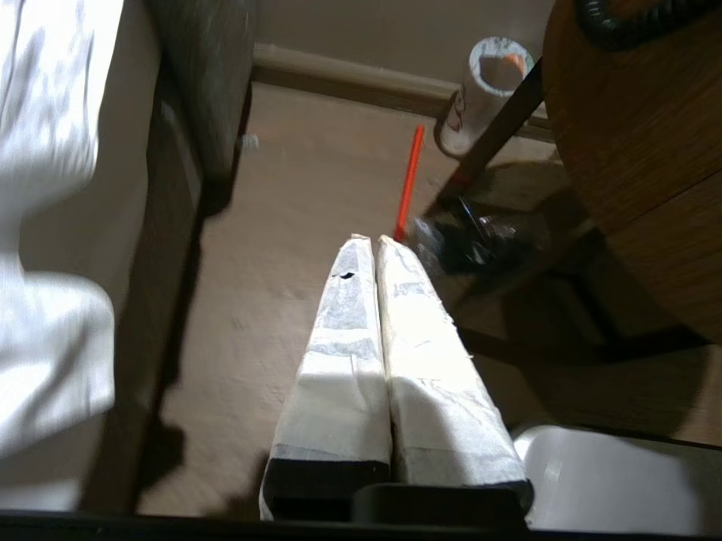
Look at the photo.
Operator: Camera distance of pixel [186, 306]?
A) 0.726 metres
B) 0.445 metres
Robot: A
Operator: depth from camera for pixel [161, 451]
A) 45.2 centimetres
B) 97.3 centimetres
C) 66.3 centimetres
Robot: C
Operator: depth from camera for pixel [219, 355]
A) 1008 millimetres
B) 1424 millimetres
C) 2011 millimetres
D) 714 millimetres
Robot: D
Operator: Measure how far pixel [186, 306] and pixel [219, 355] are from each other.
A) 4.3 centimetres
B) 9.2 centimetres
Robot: B
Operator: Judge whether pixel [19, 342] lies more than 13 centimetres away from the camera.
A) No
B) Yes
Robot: B
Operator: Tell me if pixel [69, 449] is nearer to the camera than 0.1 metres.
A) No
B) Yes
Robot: A
